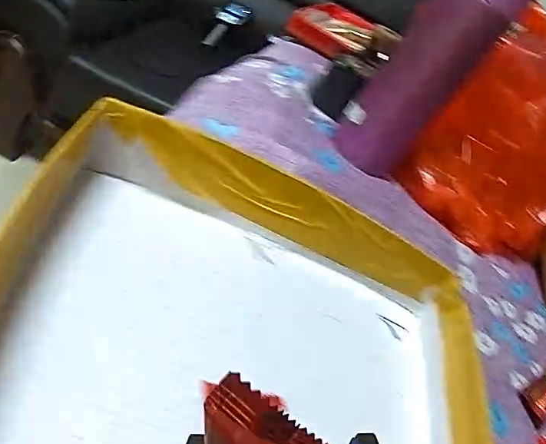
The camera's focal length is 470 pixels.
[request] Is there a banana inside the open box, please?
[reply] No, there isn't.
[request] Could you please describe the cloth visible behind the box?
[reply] Purple cloth with blue and white patterns
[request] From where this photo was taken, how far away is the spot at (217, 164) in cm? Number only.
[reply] 23.9
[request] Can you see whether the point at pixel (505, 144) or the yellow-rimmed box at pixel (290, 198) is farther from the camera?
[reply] point at pixel (505, 144)
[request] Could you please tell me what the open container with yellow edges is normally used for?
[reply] Holding or storing things
